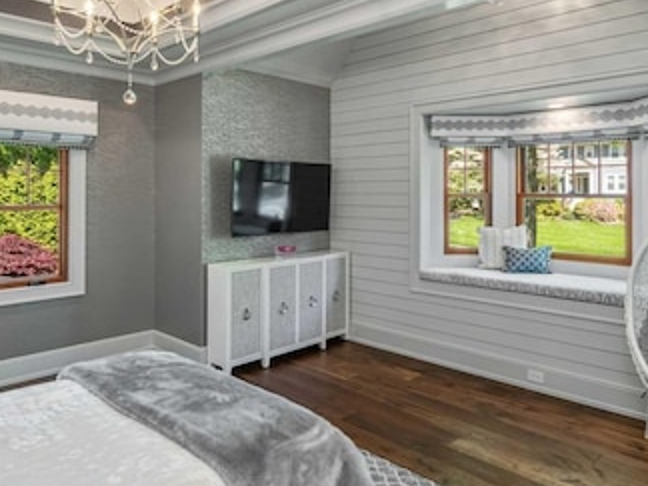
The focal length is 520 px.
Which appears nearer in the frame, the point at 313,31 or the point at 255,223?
the point at 313,31

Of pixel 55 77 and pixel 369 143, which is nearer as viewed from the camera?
pixel 55 77

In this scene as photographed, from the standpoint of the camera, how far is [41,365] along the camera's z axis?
418 centimetres

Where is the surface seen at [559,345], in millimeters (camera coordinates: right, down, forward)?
(1689, 711, 3905)

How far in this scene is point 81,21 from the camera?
379 centimetres

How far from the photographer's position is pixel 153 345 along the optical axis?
4.84 m

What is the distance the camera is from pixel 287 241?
5.08m

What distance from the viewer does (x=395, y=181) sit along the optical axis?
15.7 feet

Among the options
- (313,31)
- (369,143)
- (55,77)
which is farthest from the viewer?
(369,143)

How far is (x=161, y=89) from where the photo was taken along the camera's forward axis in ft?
15.3

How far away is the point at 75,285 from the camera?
4310 millimetres

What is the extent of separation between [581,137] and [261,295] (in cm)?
296

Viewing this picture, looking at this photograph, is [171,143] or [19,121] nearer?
[19,121]

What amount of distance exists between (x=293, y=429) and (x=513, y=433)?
1.90m

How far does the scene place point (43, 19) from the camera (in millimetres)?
3517

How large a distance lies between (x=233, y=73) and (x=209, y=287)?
1.85 m

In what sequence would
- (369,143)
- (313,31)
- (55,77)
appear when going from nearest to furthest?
1. (313,31)
2. (55,77)
3. (369,143)

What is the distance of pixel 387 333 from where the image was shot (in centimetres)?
495

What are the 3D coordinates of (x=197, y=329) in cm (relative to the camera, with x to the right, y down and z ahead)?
(-107, 70, 444)

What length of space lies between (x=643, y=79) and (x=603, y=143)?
105 cm

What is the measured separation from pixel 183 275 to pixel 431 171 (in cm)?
239

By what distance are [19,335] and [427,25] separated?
416cm

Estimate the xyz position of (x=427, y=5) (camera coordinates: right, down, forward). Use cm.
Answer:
(56, -131, 276)
